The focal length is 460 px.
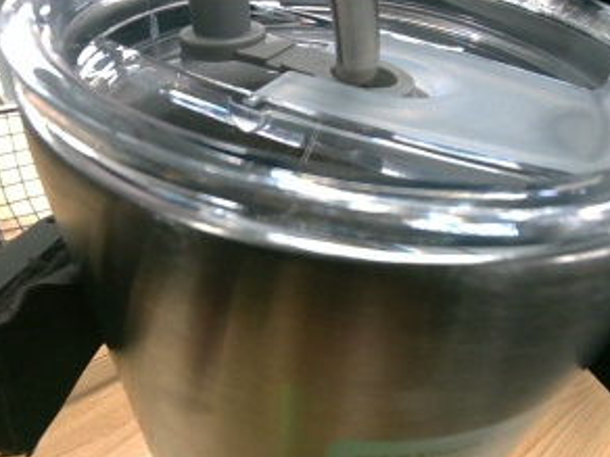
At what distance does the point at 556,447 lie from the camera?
243 mm

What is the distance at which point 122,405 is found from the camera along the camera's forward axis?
8.94 inches

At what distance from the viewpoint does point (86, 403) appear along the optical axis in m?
0.224

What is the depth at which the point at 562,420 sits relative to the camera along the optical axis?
0.841ft

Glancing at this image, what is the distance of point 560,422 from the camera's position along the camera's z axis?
255mm

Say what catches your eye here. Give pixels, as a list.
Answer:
- pale label [400,455]
- steel tumbler [358,332]

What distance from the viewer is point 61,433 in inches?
8.33

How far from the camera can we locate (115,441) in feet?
0.697
